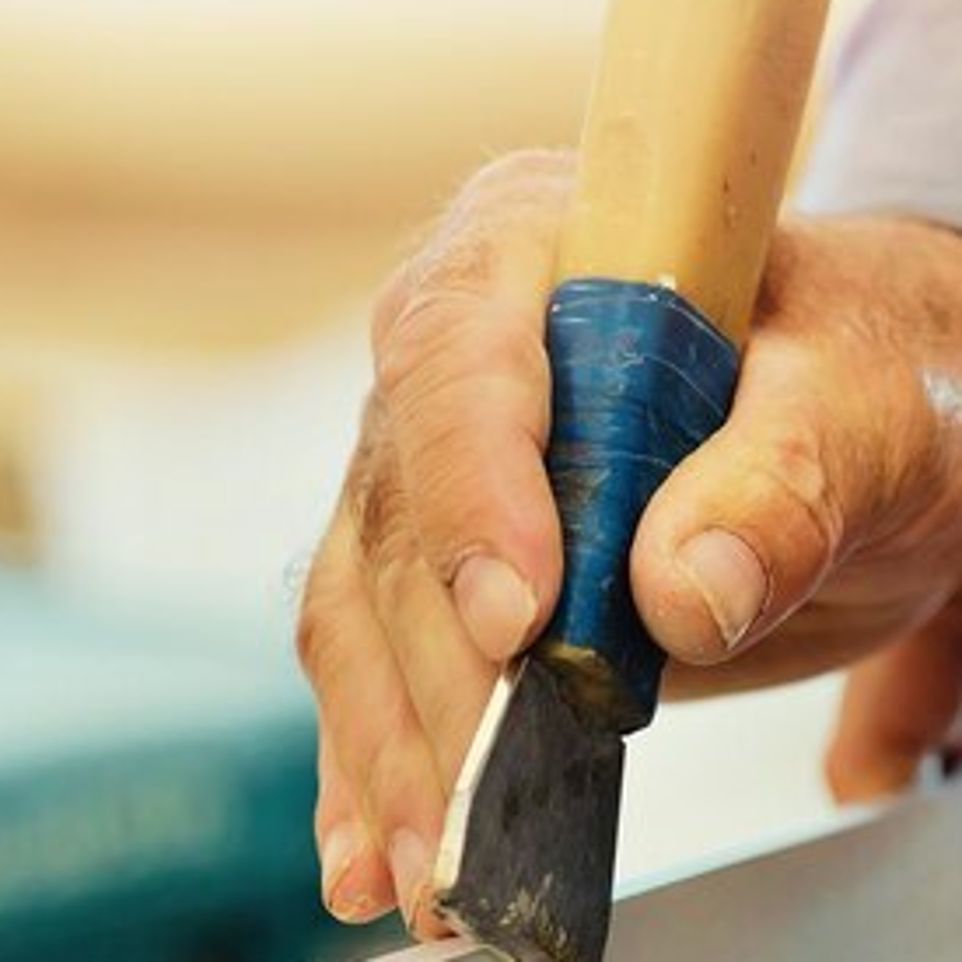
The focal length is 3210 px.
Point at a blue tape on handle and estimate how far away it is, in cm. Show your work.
Location: (620, 463)
Opposite edges: (613, 722), (638, 285)
Apparent span = sqrt((638 - 613)^2 + (722 - 285)^2) = 438 px
Physical span: about 7.2 cm
Distance = focal length * physical span / apparent span = 3210 * 7.2 / 438 = 52.8 cm
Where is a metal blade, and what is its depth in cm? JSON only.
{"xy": [536, 830], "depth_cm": 49.6}
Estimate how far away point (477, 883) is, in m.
0.481
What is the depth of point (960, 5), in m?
0.757
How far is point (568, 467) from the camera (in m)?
0.521
